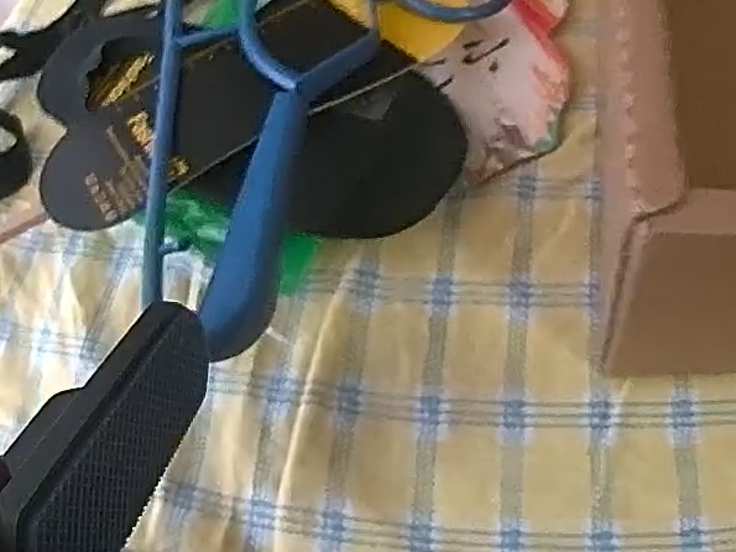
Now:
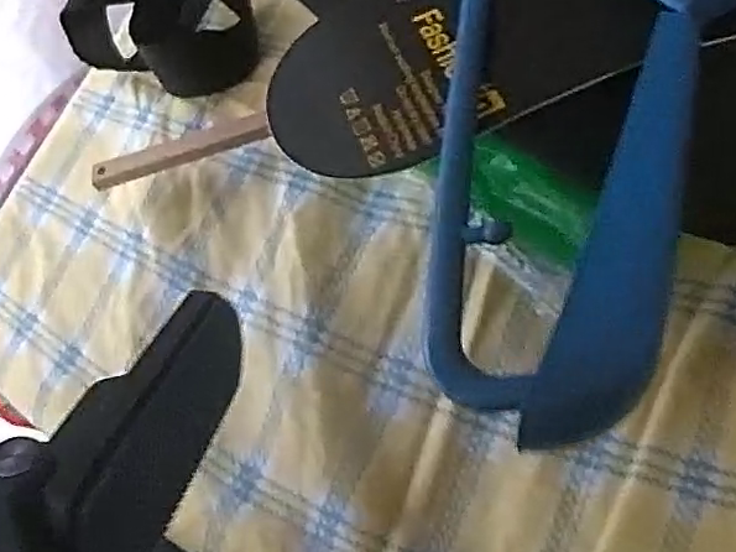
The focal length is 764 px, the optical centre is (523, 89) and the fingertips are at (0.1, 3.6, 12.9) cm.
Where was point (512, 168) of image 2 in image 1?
[200, 214]
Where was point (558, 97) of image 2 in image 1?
[220, 158]
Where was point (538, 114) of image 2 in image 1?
[209, 172]
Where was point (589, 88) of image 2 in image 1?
[239, 150]
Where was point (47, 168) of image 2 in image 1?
out of view
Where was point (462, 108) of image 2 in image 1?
[157, 174]
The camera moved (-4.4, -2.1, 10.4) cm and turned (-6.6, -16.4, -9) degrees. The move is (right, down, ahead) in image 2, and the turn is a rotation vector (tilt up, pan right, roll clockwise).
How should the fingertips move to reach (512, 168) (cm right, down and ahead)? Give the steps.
Same point in image 1: (200, 214)
Lens distortion: too large to triangulate
Depth: about 20.9 cm
Right of the camera = (x - centre x) * depth / focal length = (512 - 523) * 20.9 / 764 = -0.3 cm
Down from the camera = (y - centre y) * depth / focal length = (168 - 89) * 20.9 / 764 = 2.2 cm
From the fingertips = (right, down, depth) - fingertips = (-0.3, 2.2, 20.9) - (0.1, 3.6, 12.9) = (-0.4, -1.4, 8.0) cm
If I closed now, would that point be between the fingertips? no
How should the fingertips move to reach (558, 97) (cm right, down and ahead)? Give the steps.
Same point in image 1: (220, 158)
Lens distortion: too large to triangulate
Depth: about 21.0 cm
Right of the camera = (x - centre x) * depth / focal length = (558 - 523) * 21.0 / 764 = 1.0 cm
Down from the camera = (y - centre y) * depth / focal length = (97 - 89) * 21.0 / 764 = 0.2 cm
From the fingertips = (right, down, depth) - fingertips = (1.0, 0.2, 21.0) - (0.1, 3.6, 12.9) = (0.9, -3.4, 8.1) cm
If I closed now, would that point be between the fingertips? no
